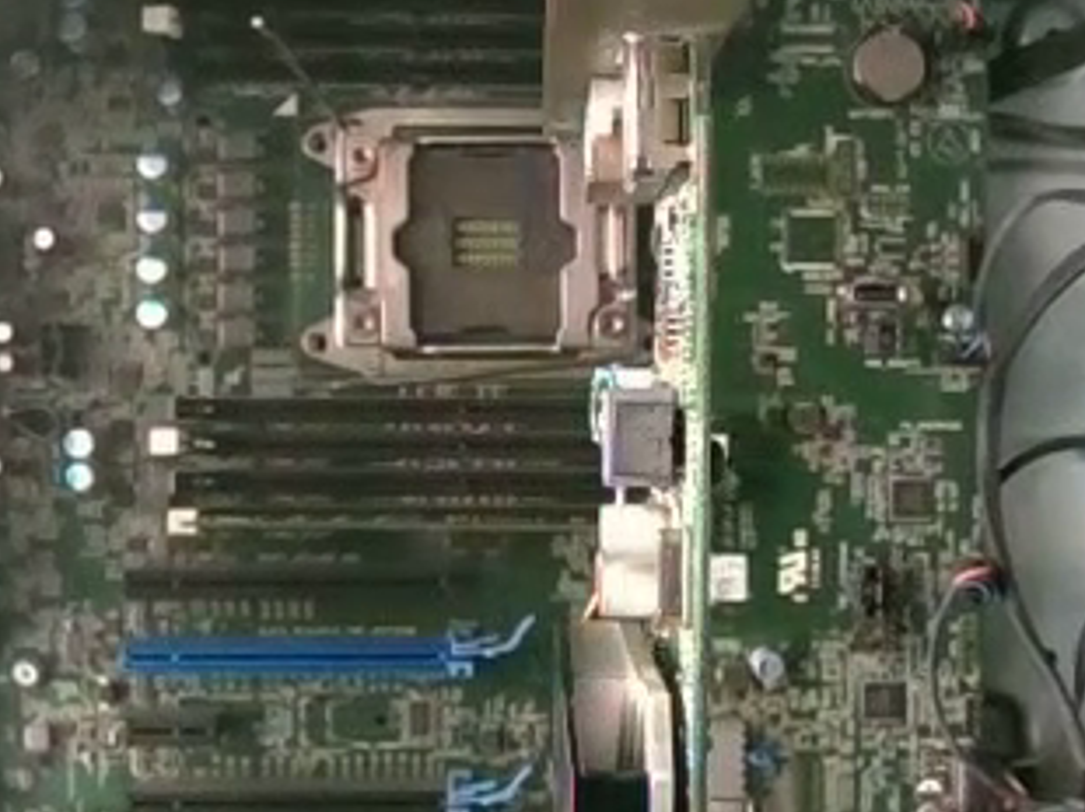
Input: How wide should I open the fingers to get around the processor socket?
Output: 0.082 m.
Input: the depth at the processor socket?
Output: 0.387 m.
